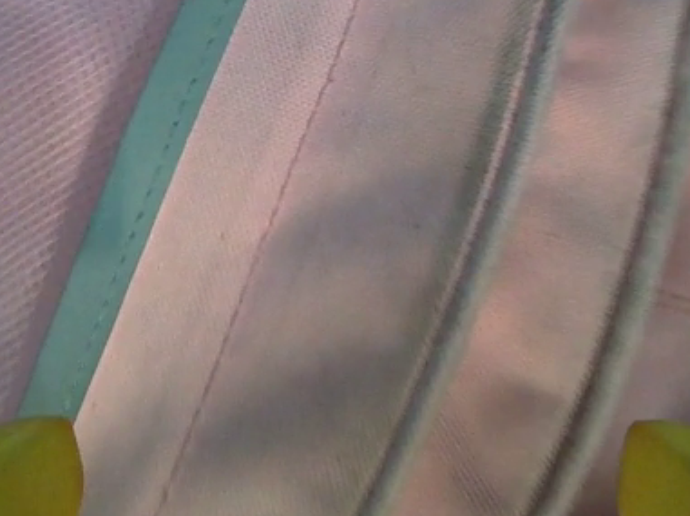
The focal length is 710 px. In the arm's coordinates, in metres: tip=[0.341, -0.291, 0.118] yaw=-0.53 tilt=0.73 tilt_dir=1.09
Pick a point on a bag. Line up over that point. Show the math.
Bag: at (270, 151)
Where the gripper would land: (350, 449)
Gap right in the picture ≈ -0.013 m
Gap up in the picture ≈ 0.048 m
Picture right, in the arm's axes = (cos(yaw), sin(yaw)) = (cos(-0.53), sin(-0.53)) = (0.863, -0.506)
Picture up, in the arm's axes = (-sin(yaw), cos(yaw)) = (0.506, 0.863)
Move = gap right × picture right + gap up × picture up = -0.013 × (0.863, -0.506) + 0.048 × (0.506, 0.863) = (0.013, 0.048) m
Goal = tip + move = (0.341, -0.291) + (0.013, 0.048) = (0.354, -0.243) m
Distance to move = √(0.013² + 0.048²) = 0.050 m
Lined up before the move (within 0.02 m)? 0.050 ≥ 0.02, so no
